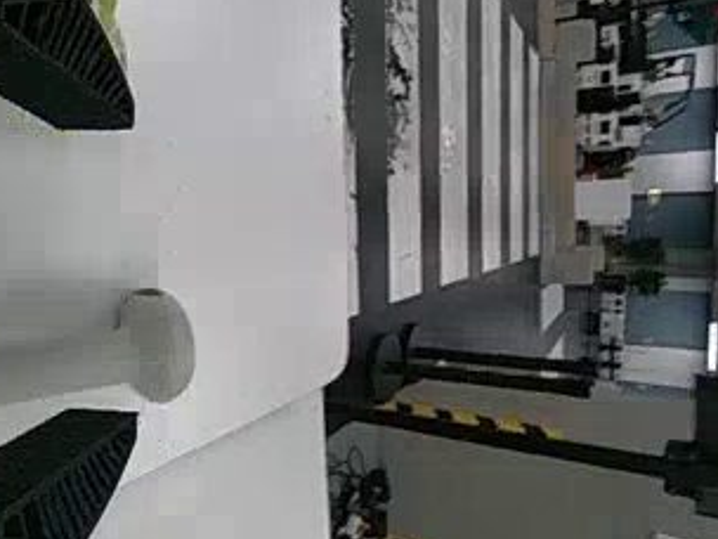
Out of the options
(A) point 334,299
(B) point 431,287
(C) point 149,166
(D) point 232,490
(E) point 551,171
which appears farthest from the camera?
(E) point 551,171

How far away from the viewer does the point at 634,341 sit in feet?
46.048

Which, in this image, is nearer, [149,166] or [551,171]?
[149,166]

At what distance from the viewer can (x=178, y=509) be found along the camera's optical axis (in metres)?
0.446

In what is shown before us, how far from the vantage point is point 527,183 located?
5.471 m

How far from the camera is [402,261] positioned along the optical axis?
265.6cm

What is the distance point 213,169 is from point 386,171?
6.878 ft

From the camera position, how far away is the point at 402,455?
2433mm

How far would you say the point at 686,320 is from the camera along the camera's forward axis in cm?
1350.6

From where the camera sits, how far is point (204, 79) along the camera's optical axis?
39.9 cm

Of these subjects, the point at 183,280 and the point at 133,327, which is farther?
the point at 183,280

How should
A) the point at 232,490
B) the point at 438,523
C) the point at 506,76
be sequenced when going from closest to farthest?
the point at 232,490
the point at 438,523
the point at 506,76

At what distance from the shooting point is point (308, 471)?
0.630m

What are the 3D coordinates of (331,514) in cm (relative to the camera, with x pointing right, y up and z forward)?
(-11.2, -97.6, 203.9)

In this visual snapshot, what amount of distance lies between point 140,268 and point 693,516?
2.243 meters

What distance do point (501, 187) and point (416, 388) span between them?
245.6cm

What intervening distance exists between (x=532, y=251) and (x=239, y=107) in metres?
5.679

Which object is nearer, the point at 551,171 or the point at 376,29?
the point at 376,29

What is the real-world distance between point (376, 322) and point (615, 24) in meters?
7.984

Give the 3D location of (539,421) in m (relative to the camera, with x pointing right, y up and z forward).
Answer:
(0.804, -0.684, 2.350)

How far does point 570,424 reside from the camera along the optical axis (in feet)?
7.567

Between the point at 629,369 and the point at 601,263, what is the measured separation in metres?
7.554

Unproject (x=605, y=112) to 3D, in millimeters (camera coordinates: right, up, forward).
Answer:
(3857, 2471, 8261)
